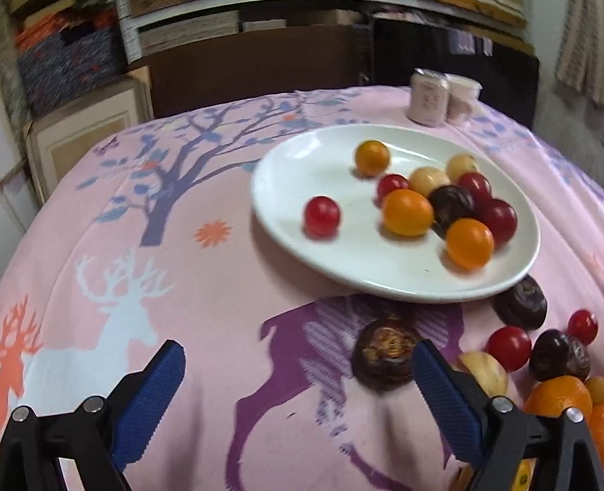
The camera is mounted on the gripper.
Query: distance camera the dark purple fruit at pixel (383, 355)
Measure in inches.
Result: The depth is 5.5 inches.
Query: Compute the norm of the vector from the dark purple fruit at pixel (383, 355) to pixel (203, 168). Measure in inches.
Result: Estimated: 11.7 inches.
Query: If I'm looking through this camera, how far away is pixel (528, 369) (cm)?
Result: Depth: 14.0 centimetres.
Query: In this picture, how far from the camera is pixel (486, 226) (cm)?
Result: Maybe 19.3 centimetres.
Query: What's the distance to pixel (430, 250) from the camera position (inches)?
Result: 8.4 inches from the camera.
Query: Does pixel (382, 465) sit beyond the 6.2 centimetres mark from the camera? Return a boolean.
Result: true
